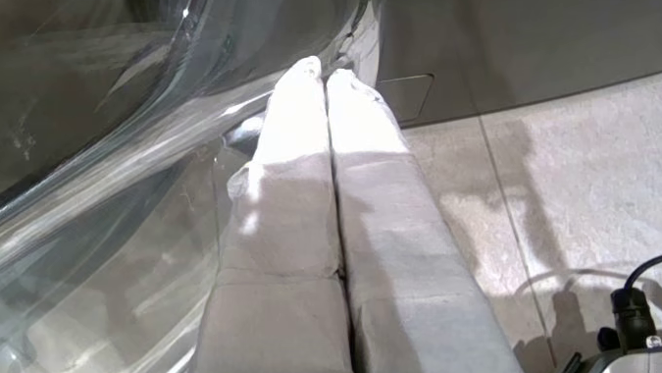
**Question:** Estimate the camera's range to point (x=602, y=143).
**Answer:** I'd say 0.837 metres.

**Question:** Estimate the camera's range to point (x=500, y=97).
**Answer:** I'd say 0.783 metres.

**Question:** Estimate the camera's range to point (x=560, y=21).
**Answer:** I'd say 0.622 metres.

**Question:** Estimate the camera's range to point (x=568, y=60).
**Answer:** I'd say 0.722 metres.

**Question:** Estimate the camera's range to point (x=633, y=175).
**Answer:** I'd say 0.827 metres.

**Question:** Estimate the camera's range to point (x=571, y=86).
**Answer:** I'd say 0.806 metres.

